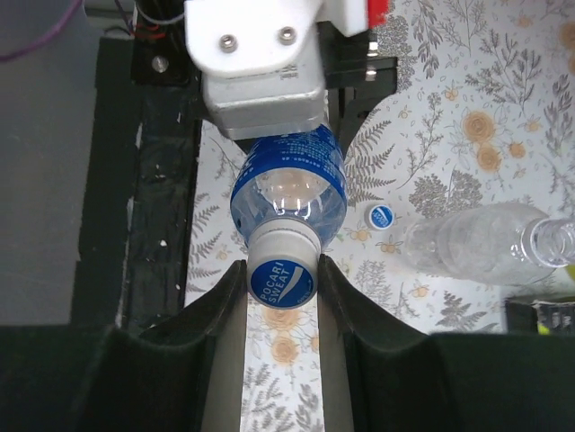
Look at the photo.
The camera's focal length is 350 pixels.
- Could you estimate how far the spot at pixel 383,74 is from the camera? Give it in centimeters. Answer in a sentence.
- The spot at pixel 383,74 has a depth from the camera of 17.0 cm.
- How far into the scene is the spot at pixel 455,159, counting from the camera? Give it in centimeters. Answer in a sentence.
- The spot at pixel 455,159 appears at a camera distance of 42.5 cm.
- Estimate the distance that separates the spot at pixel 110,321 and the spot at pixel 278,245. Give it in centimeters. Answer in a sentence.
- The spot at pixel 110,321 and the spot at pixel 278,245 sit about 33.5 cm from each other.
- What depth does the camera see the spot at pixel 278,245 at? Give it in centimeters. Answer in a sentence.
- In this image, the depth of the spot at pixel 278,245 is roughly 13.5 cm.
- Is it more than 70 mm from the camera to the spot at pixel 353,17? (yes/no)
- yes
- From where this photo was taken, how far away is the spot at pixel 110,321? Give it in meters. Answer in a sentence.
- Measured from the camera, the spot at pixel 110,321 is 0.388 m away.
